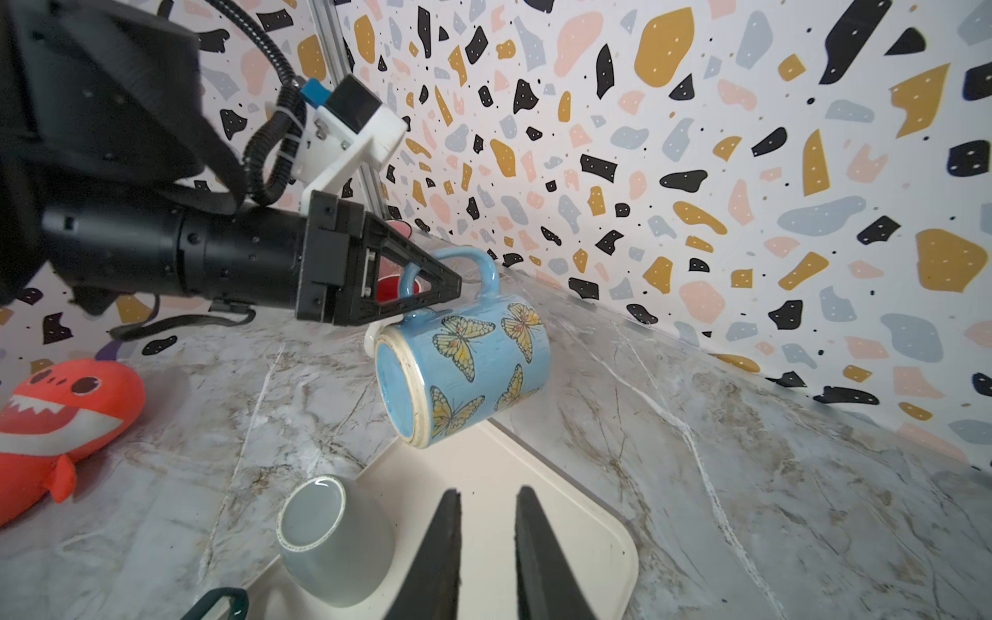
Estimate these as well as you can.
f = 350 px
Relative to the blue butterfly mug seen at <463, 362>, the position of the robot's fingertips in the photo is lower.
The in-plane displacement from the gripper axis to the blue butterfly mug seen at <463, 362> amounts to 18 millimetres to the left and 40 millimetres down.
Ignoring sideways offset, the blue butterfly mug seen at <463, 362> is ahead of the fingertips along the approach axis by 121 millimetres.
